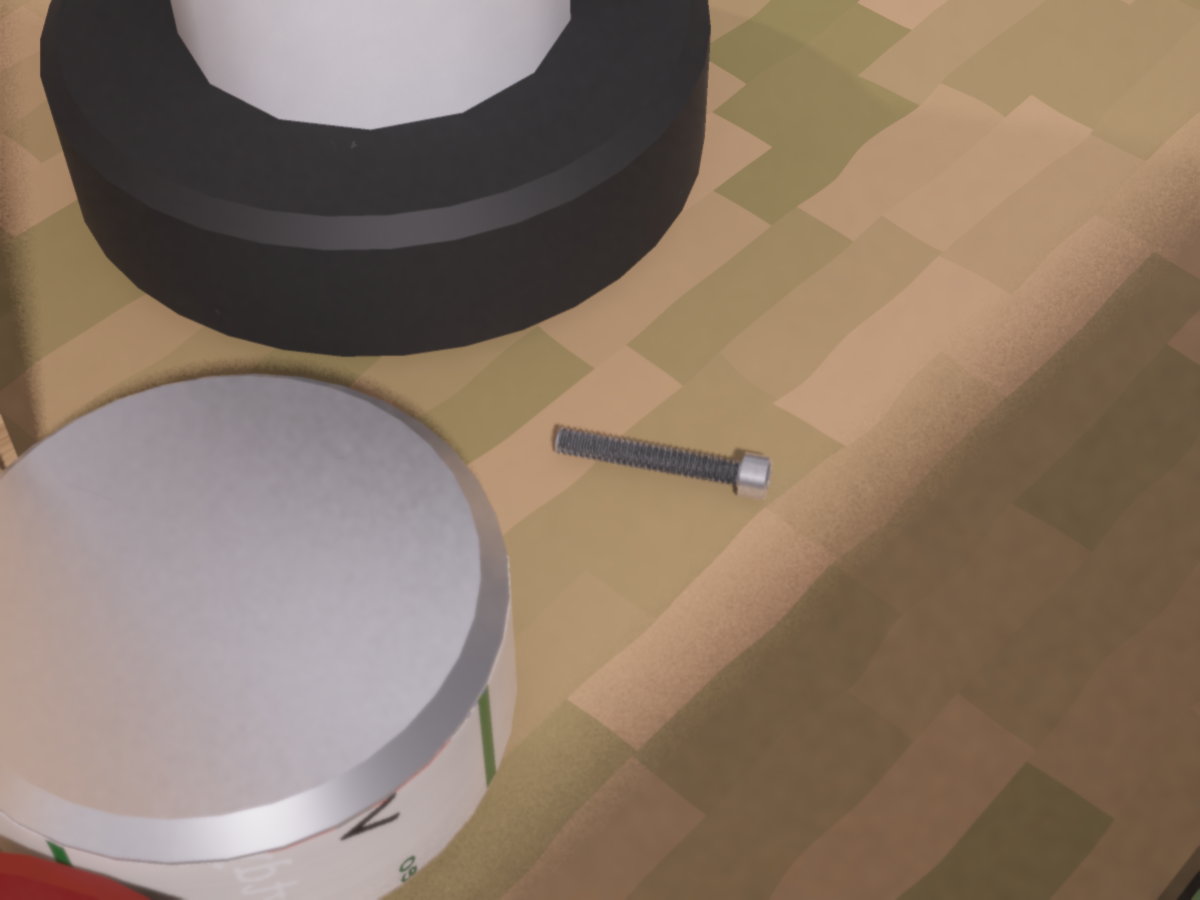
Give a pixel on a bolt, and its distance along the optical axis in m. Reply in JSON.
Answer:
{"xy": [671, 461], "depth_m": 0.310}

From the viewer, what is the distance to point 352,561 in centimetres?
26.0

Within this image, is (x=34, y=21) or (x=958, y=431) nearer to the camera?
(x=958, y=431)

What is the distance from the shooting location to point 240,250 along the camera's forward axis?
0.311 m

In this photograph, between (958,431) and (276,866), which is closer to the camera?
(276,866)

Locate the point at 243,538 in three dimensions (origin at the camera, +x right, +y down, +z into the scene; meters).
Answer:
(-0.052, 0.013, 0.263)

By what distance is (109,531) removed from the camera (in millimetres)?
264

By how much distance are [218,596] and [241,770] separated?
2.9 centimetres

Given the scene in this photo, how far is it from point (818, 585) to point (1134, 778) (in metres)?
0.058

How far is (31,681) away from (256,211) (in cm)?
9.6

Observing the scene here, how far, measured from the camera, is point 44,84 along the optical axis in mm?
333

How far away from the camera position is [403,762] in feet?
0.795

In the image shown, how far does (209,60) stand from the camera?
0.323m

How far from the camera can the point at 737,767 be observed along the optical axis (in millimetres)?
278

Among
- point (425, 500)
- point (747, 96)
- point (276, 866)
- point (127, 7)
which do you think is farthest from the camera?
point (747, 96)

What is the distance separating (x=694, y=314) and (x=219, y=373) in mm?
89

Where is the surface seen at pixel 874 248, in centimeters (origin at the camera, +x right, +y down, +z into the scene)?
(5.3, -3.9, 35.0)

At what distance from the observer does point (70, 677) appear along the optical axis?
24.8 cm
